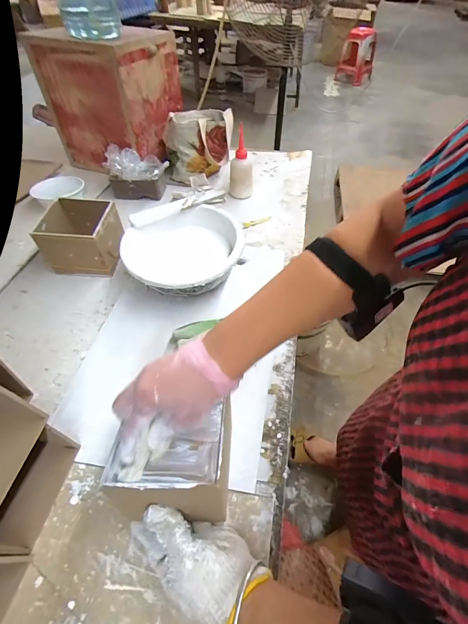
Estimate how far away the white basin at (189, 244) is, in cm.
59.8
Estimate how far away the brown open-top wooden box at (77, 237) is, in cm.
61.5
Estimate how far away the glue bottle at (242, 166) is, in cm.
79.4
